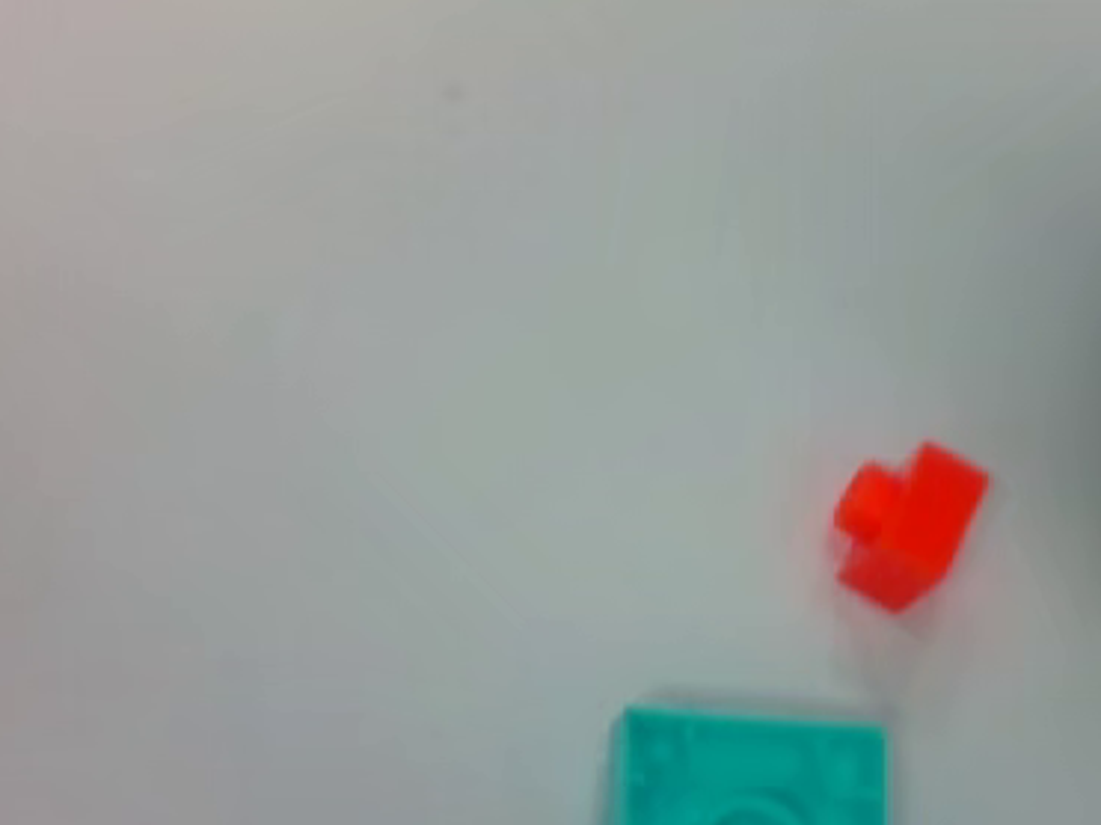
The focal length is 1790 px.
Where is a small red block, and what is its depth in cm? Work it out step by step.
Location: (906, 520)
Edges: (862, 591), (943, 449)
Size in the image = sqrt((943 - 862)**2 + (591 - 449)**2) = 163 px
Actual size ~ 2.0 cm
Depth = focal length * actual size / size in the image = 1790 * 2.0 / 163 = 22.0 cm
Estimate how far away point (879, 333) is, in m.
0.238
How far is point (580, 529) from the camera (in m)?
0.219
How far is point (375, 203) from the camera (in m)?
0.222
